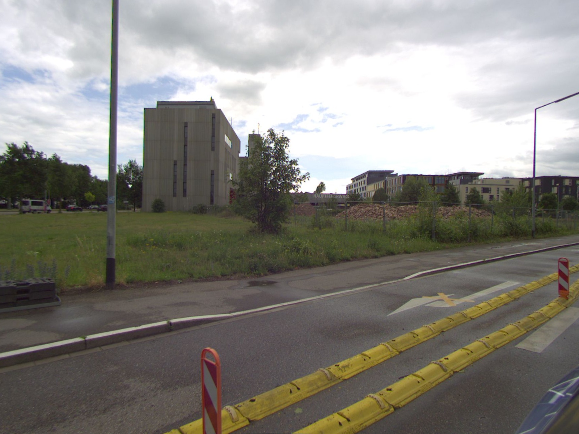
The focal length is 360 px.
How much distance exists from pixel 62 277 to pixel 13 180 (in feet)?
191

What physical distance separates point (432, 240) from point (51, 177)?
68197 mm

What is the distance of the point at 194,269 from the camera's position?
771 cm

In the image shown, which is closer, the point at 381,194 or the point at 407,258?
the point at 407,258

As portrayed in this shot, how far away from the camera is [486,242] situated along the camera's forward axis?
61.7 feet

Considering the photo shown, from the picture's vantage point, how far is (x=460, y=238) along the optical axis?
17.8 m

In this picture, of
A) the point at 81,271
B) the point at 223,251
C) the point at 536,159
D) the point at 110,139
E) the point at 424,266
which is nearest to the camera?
the point at 110,139

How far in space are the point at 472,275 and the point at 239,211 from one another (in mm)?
11258

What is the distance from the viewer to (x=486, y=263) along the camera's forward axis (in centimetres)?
1162

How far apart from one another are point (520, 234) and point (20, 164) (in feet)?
205

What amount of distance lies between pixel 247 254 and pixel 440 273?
17.0ft

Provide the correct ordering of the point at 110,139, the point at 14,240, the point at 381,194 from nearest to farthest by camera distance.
1. the point at 110,139
2. the point at 14,240
3. the point at 381,194

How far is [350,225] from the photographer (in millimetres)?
22307

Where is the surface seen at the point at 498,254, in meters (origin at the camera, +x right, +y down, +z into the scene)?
(7.69, 1.32, 13.67)

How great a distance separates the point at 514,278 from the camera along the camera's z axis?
9021 mm

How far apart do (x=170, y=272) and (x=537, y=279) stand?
26.2 feet

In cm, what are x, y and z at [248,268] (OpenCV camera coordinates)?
(-99, 117, 851)

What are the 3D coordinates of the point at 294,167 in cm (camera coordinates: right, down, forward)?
(21, -246, 1851)

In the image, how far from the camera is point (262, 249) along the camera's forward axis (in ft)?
33.3

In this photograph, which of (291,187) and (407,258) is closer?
(407,258)

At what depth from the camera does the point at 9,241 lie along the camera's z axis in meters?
13.6

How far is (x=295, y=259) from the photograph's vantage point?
31.7ft

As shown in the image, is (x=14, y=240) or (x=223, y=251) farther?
(x=14, y=240)
